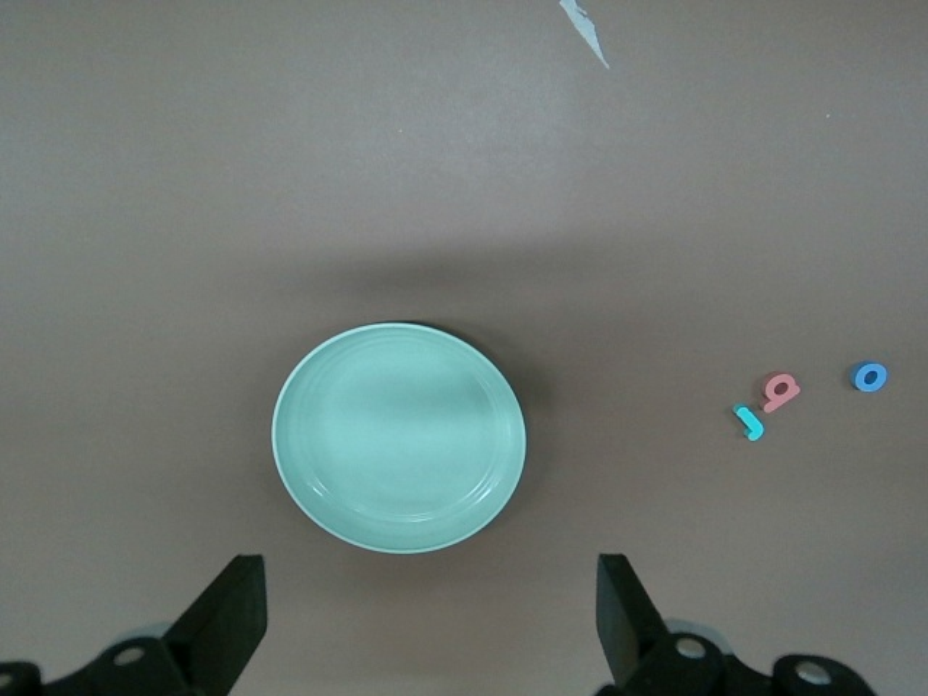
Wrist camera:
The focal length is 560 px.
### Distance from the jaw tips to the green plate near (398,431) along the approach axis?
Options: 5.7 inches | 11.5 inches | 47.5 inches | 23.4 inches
11.5 inches

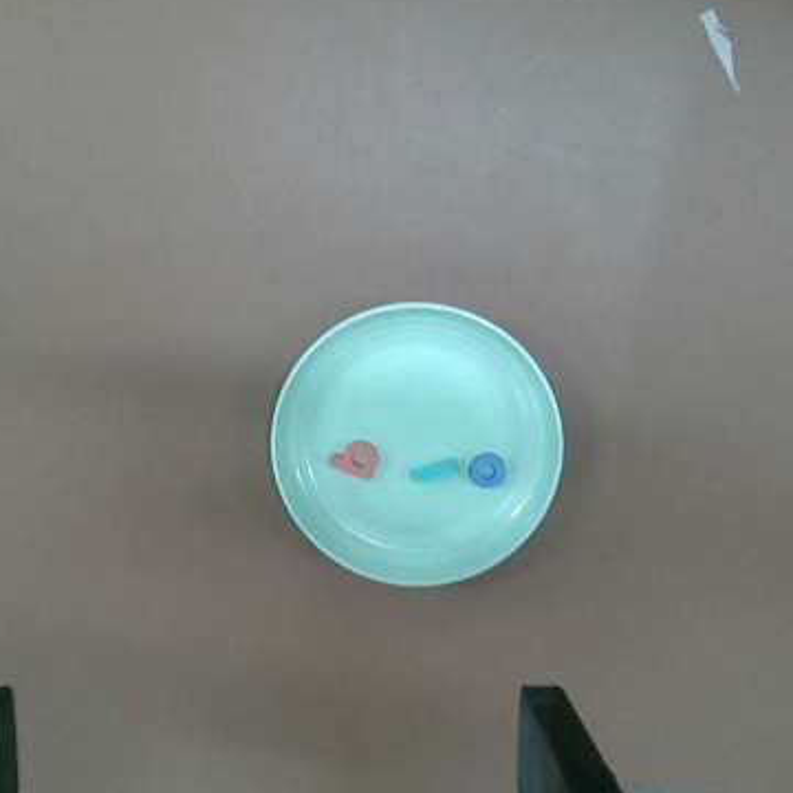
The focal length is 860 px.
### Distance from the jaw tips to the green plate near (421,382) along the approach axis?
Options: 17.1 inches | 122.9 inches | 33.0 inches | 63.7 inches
17.1 inches

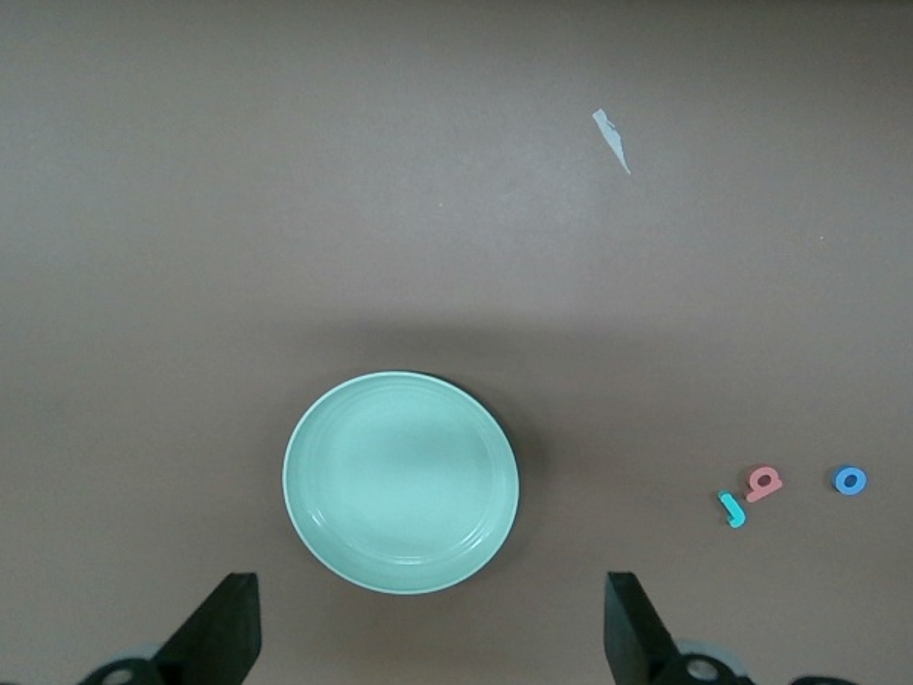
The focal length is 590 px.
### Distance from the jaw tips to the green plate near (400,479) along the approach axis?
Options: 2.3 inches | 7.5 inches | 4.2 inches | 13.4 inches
13.4 inches

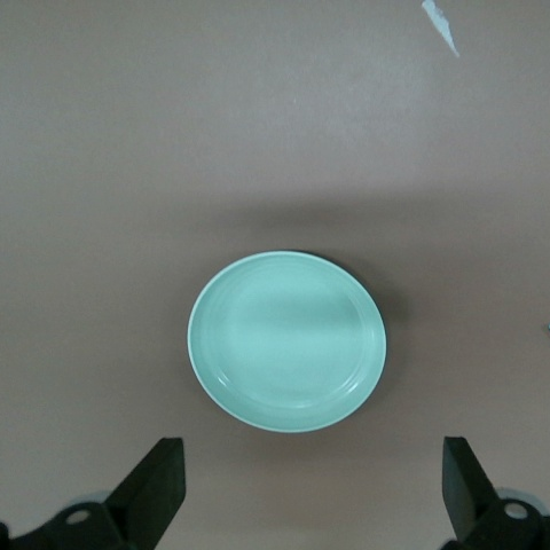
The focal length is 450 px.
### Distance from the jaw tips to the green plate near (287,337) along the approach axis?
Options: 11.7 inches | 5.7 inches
11.7 inches

